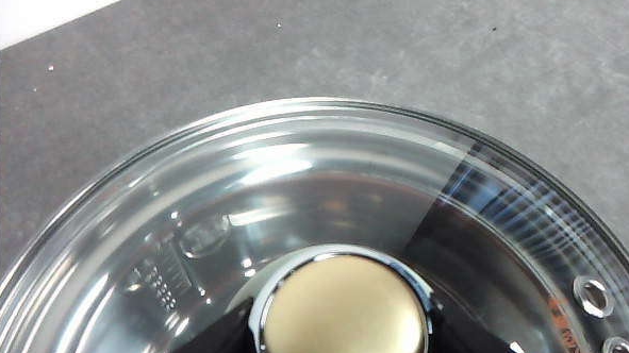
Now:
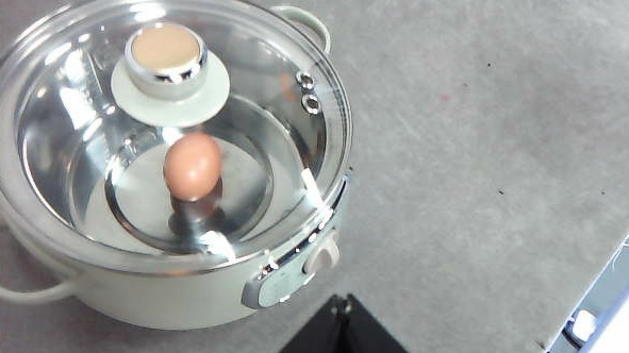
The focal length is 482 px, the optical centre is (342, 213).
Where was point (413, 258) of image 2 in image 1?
out of view
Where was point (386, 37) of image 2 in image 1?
[561, 140]
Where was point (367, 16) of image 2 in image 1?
[529, 112]
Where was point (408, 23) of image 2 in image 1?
[586, 118]
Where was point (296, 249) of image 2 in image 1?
out of view
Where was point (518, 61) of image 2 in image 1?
out of view
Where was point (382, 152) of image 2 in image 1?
hidden
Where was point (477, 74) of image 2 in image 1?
out of view
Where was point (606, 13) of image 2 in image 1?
out of view
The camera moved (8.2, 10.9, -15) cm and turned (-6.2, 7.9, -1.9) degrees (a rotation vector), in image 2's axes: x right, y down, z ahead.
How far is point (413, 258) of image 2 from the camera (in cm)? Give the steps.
Same point in image 1: out of view, so can't triangulate
Depth ≈ 46.5 cm
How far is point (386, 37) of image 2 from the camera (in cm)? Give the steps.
Same point in image 1: (561, 140)
Lens distortion: small
With the camera's turn undone = (561, 140) rotated by (6.2, -7.9, 1.9) degrees = (492, 97)
Disparity in x = 492 - 386 = 106 px
Pixels from centre = 492 - 342 = 150 px
Depth = (focal length × move right - pixels from centre × move ahead) / disparity = (482 × 8.2 - 150 × (-15)) / 106 = (3952.4 - (-2250)) / 106 = 6202.4 / 106 = 58.5 cm
